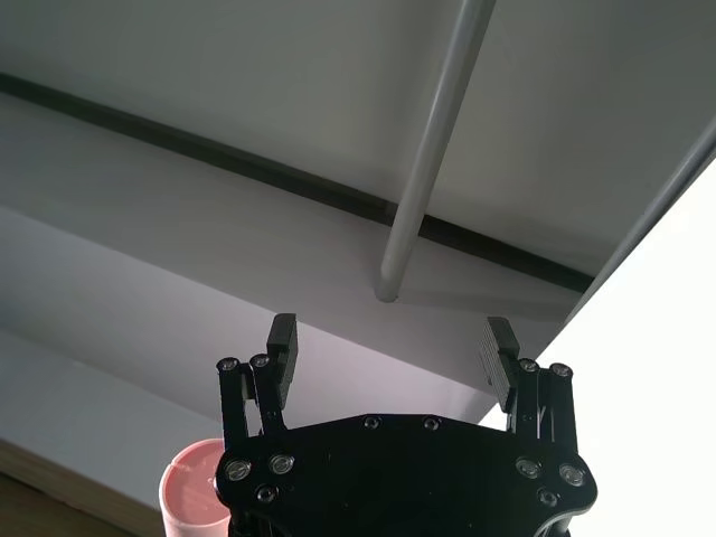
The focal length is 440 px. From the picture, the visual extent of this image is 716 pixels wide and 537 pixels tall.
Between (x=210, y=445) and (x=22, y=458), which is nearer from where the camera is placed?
(x=210, y=445)

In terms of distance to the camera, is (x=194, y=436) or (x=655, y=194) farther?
(x=194, y=436)

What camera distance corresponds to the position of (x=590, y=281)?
1000 mm

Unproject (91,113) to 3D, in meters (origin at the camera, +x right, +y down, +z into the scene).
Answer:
(-0.724, -0.430, 1.174)

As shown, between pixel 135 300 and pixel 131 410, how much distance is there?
432 millimetres

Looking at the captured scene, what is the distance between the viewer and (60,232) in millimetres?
860

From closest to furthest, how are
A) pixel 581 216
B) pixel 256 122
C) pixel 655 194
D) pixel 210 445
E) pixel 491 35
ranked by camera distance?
pixel 210 445, pixel 491 35, pixel 655 194, pixel 581 216, pixel 256 122

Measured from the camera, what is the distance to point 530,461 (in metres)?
0.107

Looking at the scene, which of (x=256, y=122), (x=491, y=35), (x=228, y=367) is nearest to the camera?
(x=228, y=367)

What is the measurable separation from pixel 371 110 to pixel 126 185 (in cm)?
58.0

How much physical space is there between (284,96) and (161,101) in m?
0.335

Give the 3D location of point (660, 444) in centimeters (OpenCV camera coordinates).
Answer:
(18.9, 10.8, 27.5)

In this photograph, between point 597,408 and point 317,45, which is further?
point 317,45

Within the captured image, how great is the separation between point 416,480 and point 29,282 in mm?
1223

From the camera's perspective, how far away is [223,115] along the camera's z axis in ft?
3.344

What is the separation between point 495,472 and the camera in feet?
0.338

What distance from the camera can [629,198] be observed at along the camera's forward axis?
2.723ft

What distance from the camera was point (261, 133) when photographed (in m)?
1.015

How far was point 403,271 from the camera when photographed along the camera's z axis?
32.72 inches

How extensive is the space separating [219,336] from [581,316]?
691 millimetres

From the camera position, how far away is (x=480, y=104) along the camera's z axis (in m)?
0.810

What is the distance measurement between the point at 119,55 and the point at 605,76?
101.8cm

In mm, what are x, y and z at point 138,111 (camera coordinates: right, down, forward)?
(-556, -405, 1092)
